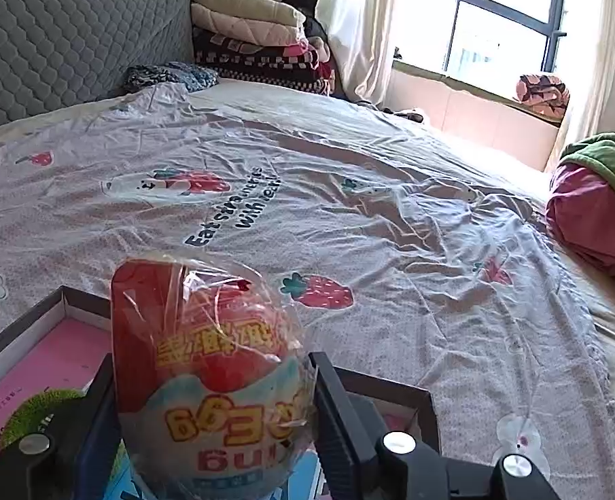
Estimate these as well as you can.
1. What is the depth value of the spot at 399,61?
102.9 inches
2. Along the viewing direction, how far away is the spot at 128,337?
3.6 inches
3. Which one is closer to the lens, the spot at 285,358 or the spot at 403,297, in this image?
the spot at 285,358
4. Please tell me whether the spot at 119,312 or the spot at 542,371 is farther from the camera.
the spot at 542,371
